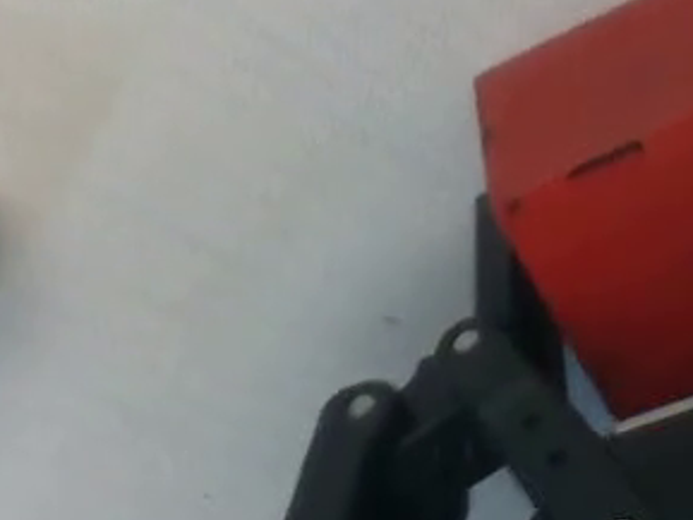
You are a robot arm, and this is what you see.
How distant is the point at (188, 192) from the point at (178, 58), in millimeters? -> Roughly 26 mm in a straight line.
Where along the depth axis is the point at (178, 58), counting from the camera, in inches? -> I'd say 10.4 in.
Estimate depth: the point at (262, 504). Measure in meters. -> The camera is 0.316 m from the point at (262, 504).
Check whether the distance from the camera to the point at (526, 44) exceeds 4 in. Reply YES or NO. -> YES.
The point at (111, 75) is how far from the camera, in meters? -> 0.267 m or so.
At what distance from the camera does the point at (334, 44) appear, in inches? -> It's roughly 10.3 in from the lens.
